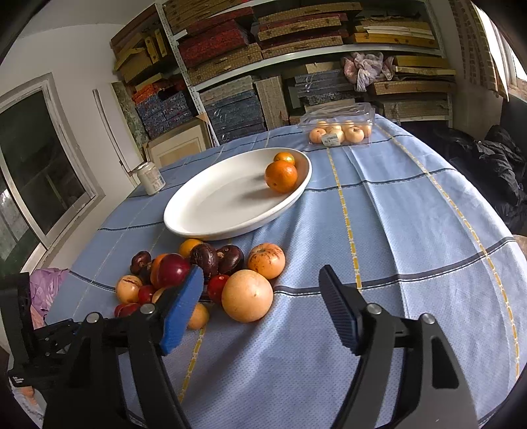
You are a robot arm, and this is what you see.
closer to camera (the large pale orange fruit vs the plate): The large pale orange fruit
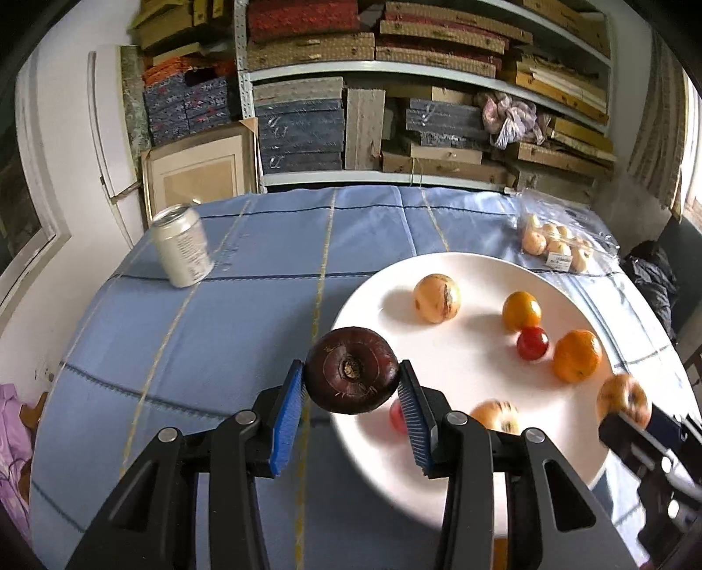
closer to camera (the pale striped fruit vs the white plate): The pale striped fruit
